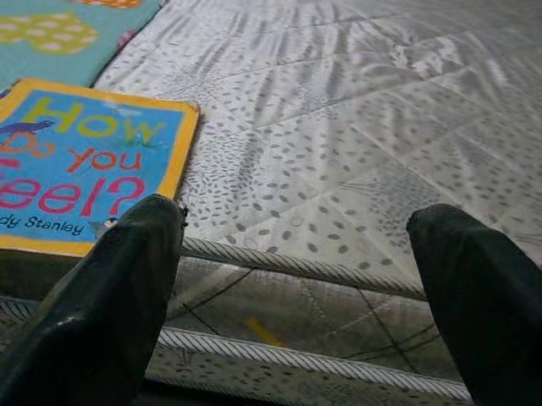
### Depth estimate for the surface at [492, 99], please.
45.0 cm

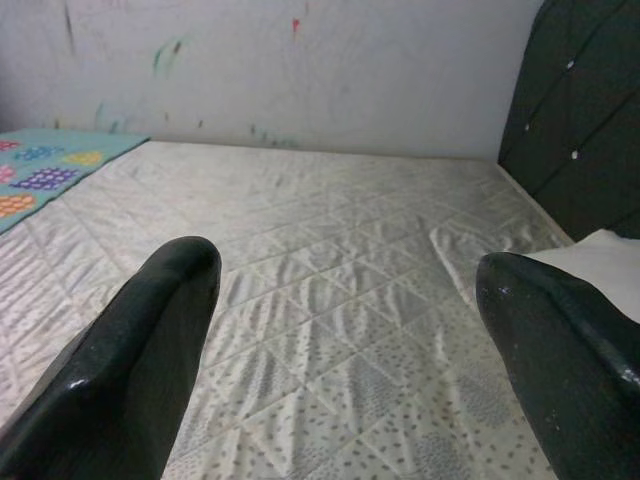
### Depth estimate for the surface at [512, 139], please.
124.2 cm

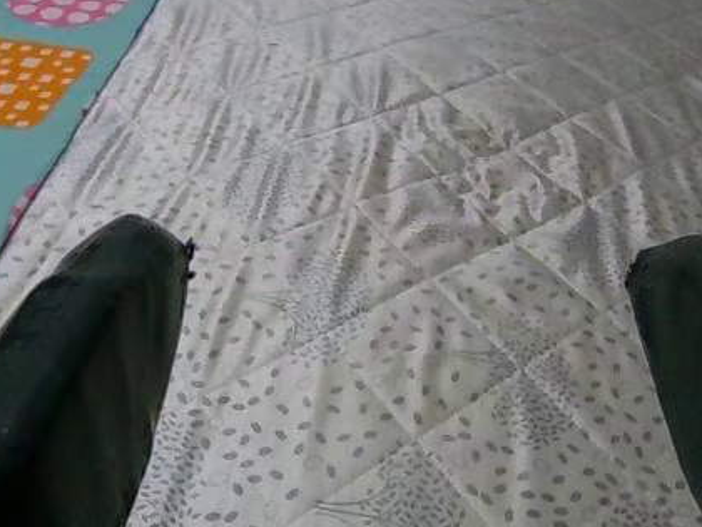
### Depth estimate for the surface at [667, 370], please.
9.5 cm

